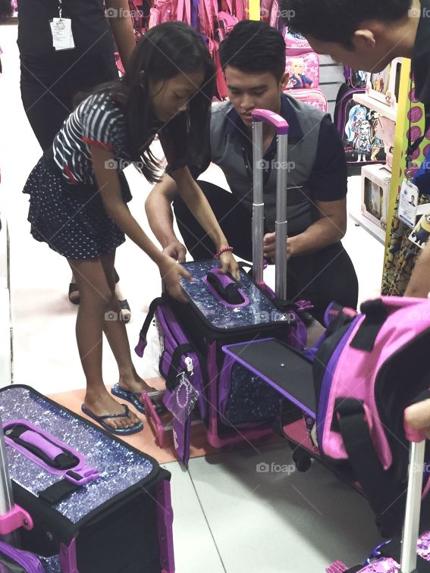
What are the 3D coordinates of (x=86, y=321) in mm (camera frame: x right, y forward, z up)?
(-409, 2548, -112)

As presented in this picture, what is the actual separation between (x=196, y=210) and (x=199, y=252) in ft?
0.86

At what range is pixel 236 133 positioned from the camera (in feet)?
9.01

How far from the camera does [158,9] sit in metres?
6.93

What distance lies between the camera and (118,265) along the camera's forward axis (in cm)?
394

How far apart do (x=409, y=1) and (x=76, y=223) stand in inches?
46.7

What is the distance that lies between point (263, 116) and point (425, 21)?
0.69 metres

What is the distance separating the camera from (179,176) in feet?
8.58

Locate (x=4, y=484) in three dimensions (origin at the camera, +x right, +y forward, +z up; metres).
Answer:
(-0.42, 1.60, -0.39)

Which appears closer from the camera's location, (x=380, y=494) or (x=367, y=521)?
(x=380, y=494)

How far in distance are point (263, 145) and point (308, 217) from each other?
0.31m

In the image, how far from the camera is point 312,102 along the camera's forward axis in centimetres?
451

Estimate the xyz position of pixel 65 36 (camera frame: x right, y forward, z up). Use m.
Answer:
(-0.58, 3.12, 0.98)

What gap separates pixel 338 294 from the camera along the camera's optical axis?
2719 millimetres

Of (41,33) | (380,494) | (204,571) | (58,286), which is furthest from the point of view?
(58,286)

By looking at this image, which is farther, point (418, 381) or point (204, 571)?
point (204, 571)

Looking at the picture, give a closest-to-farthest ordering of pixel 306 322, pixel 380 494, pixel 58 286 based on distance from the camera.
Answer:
pixel 380 494
pixel 306 322
pixel 58 286

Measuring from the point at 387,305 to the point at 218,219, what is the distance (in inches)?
65.1

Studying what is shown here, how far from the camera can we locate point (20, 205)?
4862mm

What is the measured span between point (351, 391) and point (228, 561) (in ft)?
3.21

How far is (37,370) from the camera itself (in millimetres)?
3003

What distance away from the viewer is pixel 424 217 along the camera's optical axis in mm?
3168

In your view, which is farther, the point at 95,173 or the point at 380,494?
the point at 95,173
